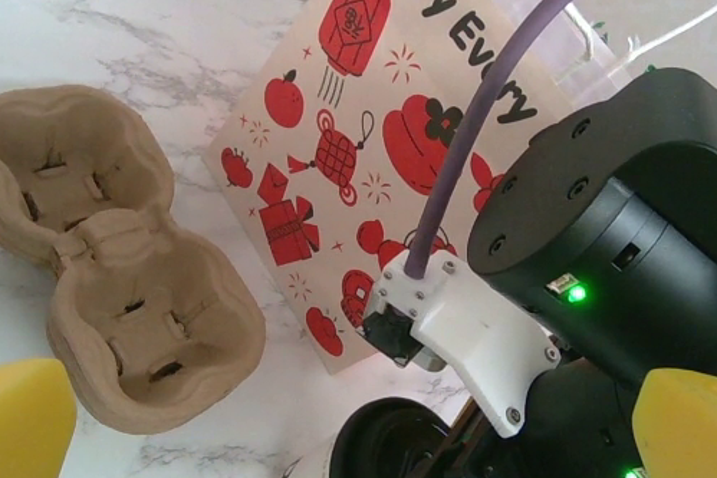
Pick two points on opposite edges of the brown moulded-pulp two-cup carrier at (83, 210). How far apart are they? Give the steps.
True size ≈ 21.4 cm
Opposite edges: (12, 92), (203, 409)
Size in pixels = √((203 − 12)² + (409 − 92)²) = 370 px
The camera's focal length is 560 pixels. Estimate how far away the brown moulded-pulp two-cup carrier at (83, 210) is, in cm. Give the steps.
Depth = focal length × true size / size in pixels = 560 × 21.4 / 370 = 32.4 cm
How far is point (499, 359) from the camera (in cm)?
21.5
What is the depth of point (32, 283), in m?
0.347
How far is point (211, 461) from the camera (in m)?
0.352
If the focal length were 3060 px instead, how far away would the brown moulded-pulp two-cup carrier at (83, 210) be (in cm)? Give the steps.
Depth = focal length × true size / size in pixels = 3060 × 21.4 / 370 = 177.0 cm
